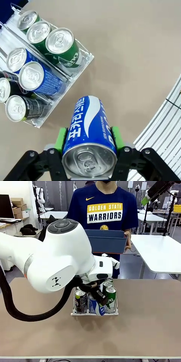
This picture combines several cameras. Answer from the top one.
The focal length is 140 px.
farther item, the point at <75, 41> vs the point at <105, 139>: The point at <75, 41>.
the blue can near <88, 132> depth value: 0.112 meters.
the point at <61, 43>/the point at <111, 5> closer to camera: The point at <61, 43>.
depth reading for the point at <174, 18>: 0.353 meters.
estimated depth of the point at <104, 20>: 0.372 meters.
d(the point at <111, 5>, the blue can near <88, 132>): 0.414 meters.
